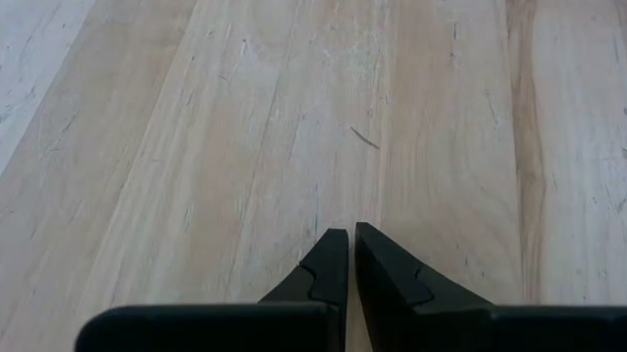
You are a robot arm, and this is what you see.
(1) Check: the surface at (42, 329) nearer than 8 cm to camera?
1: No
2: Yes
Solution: 1: No
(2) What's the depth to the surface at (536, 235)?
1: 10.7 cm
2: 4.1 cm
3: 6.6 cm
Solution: 1: 10.7 cm
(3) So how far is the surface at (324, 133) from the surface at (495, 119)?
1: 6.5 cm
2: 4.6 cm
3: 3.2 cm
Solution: 1: 6.5 cm
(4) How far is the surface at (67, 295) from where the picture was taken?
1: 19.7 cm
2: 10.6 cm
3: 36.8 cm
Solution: 2: 10.6 cm
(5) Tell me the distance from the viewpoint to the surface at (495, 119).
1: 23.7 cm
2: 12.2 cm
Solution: 2: 12.2 cm
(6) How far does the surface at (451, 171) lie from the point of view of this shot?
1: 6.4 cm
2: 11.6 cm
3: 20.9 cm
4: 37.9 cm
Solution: 2: 11.6 cm
